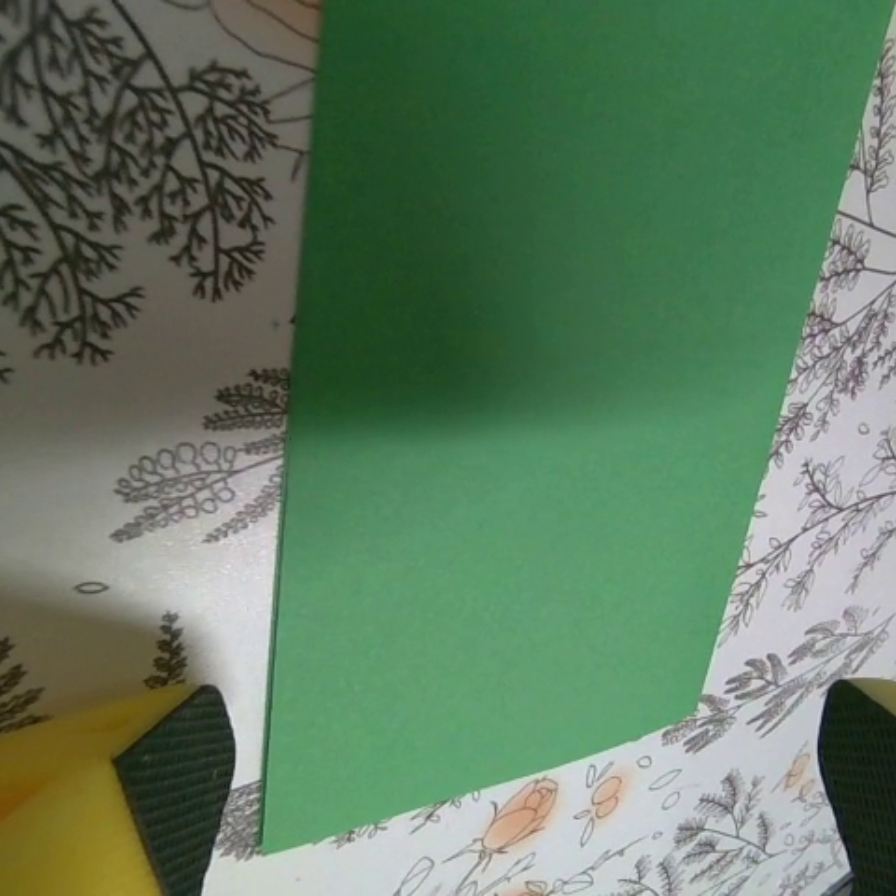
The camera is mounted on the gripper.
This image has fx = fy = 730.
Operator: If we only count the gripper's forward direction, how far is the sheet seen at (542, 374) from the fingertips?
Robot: Looking down the gripper's axis, the fingertips are behind the sheet by 0.034 m.
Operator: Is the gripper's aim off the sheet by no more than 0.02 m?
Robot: No.
